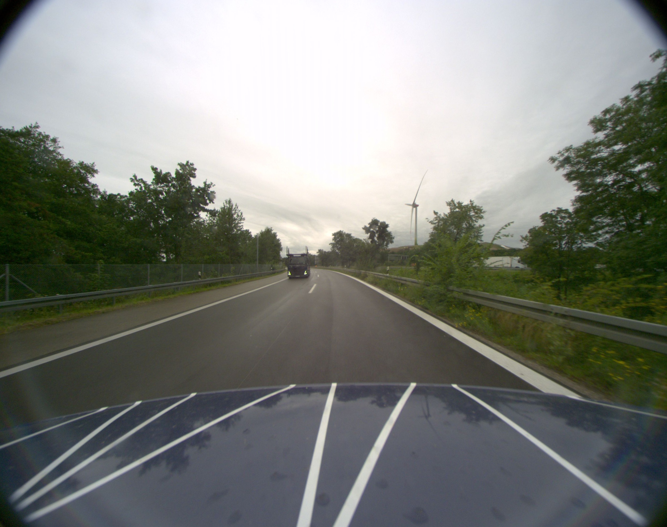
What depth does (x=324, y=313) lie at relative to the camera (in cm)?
803

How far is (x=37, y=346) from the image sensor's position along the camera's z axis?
556 centimetres

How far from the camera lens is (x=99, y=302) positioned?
987cm

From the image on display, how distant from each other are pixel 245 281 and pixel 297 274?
587cm

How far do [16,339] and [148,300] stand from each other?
5774 millimetres

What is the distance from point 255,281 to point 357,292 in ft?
53.9

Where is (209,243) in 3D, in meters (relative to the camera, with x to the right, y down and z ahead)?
(-15.11, -2.77, 28.20)

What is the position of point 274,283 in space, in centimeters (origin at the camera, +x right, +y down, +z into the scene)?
(-566, 163, 2195)

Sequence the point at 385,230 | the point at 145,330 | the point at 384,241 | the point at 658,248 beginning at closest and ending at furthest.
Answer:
the point at 145,330 < the point at 658,248 < the point at 385,230 < the point at 384,241

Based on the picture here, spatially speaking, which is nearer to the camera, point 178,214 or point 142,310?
point 142,310

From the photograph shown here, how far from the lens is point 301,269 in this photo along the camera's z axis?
28.2 metres

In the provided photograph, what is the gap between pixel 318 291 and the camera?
571 inches

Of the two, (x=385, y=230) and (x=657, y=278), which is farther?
(x=385, y=230)

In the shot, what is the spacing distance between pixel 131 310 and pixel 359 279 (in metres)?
16.9

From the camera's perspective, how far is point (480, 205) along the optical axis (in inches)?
1104

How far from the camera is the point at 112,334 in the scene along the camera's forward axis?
636 centimetres

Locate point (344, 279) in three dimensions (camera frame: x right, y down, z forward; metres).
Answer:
(0.97, 1.31, 23.45)

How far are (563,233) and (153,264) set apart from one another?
45.6 metres

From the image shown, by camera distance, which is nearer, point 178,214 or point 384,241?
point 178,214

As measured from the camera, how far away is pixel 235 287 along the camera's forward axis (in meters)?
20.0

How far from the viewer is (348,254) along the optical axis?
6328 centimetres

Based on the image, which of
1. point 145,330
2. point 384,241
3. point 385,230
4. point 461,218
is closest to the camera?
point 145,330

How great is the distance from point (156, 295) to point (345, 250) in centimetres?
5198
